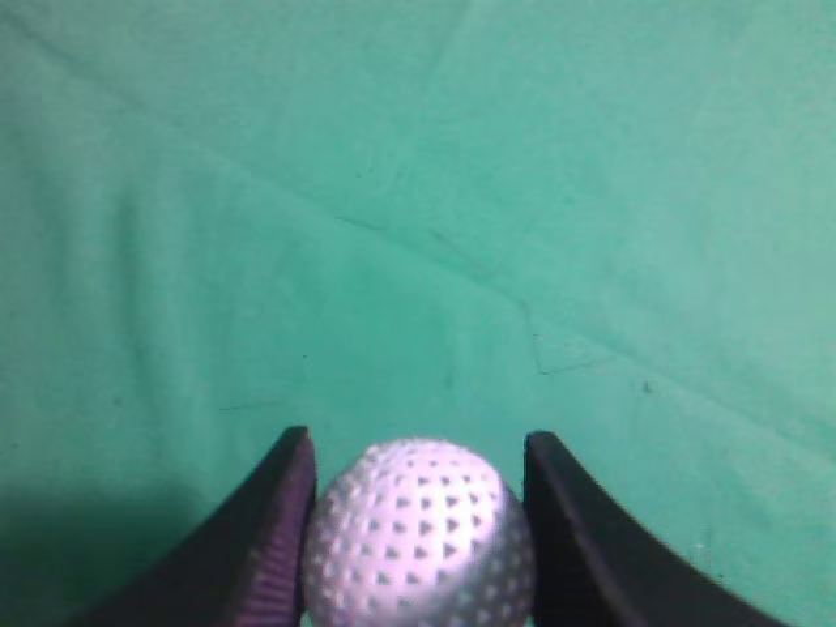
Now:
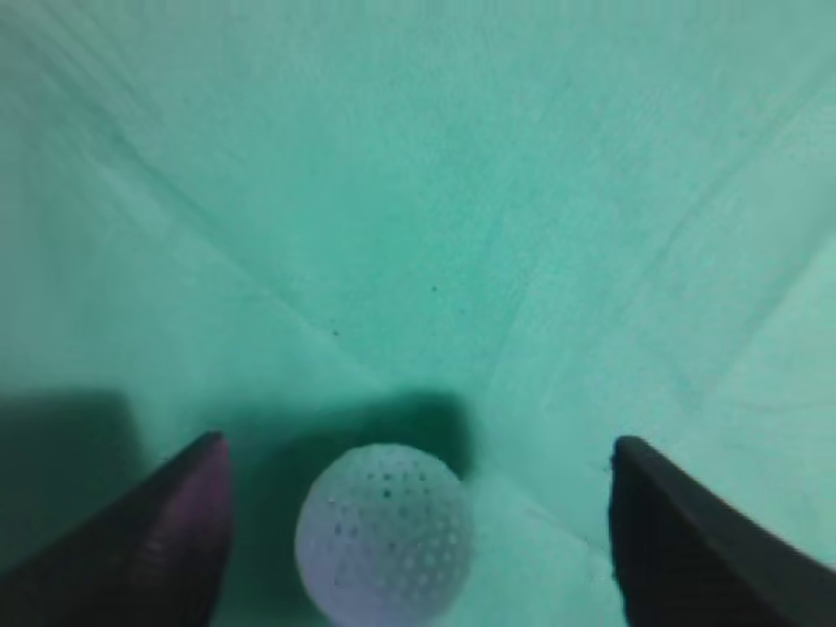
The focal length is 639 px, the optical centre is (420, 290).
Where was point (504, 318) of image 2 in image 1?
[280, 99]
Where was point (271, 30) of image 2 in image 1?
out of view
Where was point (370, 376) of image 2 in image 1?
[200, 152]
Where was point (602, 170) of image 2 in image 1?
out of view
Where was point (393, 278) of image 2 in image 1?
[204, 86]
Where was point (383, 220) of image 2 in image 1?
[190, 50]
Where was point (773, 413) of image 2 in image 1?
[460, 128]
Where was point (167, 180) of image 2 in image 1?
[45, 50]
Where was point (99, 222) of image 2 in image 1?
[5, 85]
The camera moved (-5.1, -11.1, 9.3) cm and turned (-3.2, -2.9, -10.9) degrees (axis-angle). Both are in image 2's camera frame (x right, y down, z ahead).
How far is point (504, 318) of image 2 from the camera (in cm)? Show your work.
Match in image 1: (280, 99)
Lens distortion: small
Without the rotation = (280, 99) rotated by (3.2, 2.9, 10.9) degrees = (353, 41)
Disparity in y = 41 - 318 = -277 px
Pixels from centre = 41 - 290 = -249 px
Depth = (focal length · move down - pixels from centre · move ahead) / disparity = (639 · (-11.1) - (-249) · 9.3) / (-277) = (-7092.9 - (-2315.7)) / (-277) = -4777.2 / (-277) = 17.2 cm
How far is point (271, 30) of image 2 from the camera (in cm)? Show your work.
Match in image 1: out of view, so can't triangulate
Depth ≈ 17.4 cm
